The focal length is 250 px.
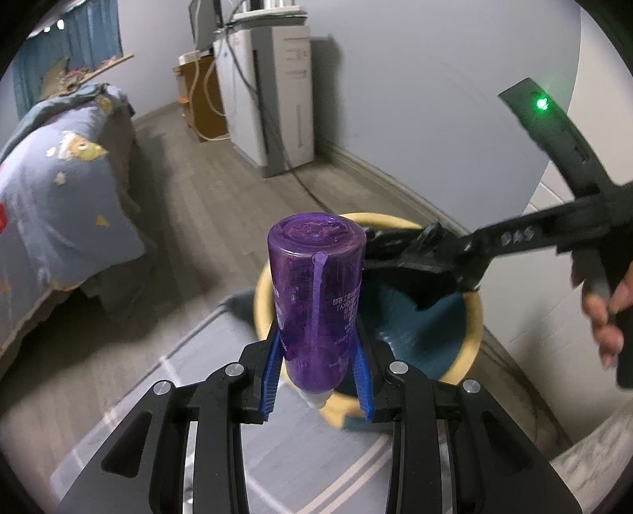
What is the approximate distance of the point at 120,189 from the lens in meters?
0.564

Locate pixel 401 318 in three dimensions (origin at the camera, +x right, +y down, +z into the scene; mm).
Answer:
(157, 114, 430)

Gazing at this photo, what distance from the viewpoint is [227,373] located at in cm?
7.3

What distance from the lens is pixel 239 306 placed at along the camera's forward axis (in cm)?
32.0

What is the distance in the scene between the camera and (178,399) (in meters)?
0.062

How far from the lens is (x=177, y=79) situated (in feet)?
3.425

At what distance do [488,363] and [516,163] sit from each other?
45.2 cm

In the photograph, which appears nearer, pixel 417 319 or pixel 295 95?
pixel 417 319

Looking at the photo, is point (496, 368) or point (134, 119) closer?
point (496, 368)

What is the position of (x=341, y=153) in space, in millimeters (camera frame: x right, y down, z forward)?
(95, -392, 873)

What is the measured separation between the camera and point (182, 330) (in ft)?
1.654

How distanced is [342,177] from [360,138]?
0.167m

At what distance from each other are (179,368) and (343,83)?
2.863 feet

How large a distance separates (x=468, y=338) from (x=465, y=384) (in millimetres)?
201

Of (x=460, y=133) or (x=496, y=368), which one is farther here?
(x=460, y=133)

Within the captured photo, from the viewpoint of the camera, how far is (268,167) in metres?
0.863

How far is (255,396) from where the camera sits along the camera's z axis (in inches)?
2.66

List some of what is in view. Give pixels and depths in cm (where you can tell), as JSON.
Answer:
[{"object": "bin", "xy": [470, 350], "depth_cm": 20.8}, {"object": "purple plastic bottle", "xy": [318, 302], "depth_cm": 7.9}, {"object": "bag", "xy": [402, 250]}, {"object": "white appliance", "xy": [274, 98], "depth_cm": 68.2}]
